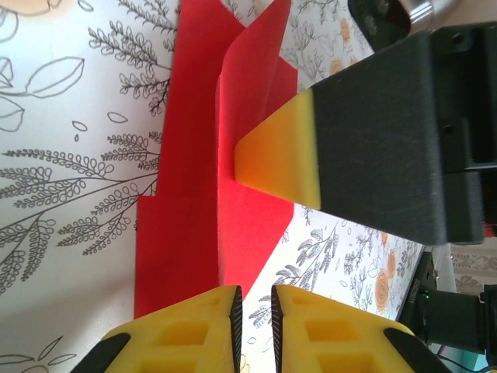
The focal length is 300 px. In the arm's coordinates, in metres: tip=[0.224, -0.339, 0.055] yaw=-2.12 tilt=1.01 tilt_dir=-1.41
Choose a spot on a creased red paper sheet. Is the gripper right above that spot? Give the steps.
Creased red paper sheet: at (199, 214)
Where the gripper would land: (180, 284)
Offset right in the image ≈ 0.009 m
Offset up in the image ≈ 0.028 m
Image right, in the arm's axes = (cos(yaw), sin(yaw)) = (cos(-2.12), sin(-2.12)) = (-0.522, -0.853)
Image up, in the arm's axes = (-sin(yaw), cos(yaw)) = (0.853, -0.522)
Move = offset right · image right + offset up · image up = 0.009 · (-0.522, -0.853) + 0.028 · (0.853, -0.522) = (0.019, -0.022) m
Goal = tip + move = (0.224, -0.339) + (0.019, -0.022) = (0.243, -0.361) m
Length of the move = √(0.019² + (-0.022)²) = 0.029 m
Lined up (within 0.02 m)? 0.029 ≥ 0.02, so no
